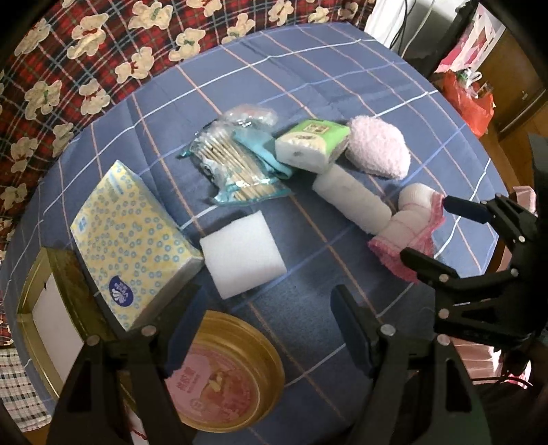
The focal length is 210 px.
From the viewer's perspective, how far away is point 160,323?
0.245 feet

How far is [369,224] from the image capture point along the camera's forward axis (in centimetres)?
17.8

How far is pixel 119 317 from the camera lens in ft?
0.430

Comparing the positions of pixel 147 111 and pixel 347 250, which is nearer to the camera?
pixel 347 250

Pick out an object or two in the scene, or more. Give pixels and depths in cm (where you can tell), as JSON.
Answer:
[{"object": "yellow tissue box", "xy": [128, 239], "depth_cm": 13.9}, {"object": "cotton swab bag", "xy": [229, 164], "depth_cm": 18.4}, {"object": "gold-rimmed tin", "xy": [37, 314]}, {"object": "round gold tin lid", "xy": [225, 373], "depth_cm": 12.3}, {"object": "orange bag", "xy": [469, 99]}, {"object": "white sponge", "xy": [241, 253], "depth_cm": 16.3}]

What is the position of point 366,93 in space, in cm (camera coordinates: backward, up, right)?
(-23.9, 21.3, 15.0)

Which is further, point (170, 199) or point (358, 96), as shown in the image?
point (358, 96)

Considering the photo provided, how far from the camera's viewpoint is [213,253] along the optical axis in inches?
6.42

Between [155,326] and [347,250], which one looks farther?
[347,250]

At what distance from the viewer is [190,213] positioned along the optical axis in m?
0.199

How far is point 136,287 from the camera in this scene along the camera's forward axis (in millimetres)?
134

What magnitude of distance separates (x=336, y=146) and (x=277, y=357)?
184mm

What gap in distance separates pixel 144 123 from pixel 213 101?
10.4 centimetres

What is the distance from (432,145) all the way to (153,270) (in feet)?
1.248

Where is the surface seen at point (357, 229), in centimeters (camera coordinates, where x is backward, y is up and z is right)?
(-19.8, 0.4, 9.0)

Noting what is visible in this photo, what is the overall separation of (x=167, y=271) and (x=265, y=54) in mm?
356

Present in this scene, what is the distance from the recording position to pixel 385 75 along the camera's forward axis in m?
0.252

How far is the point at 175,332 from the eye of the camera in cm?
7.2
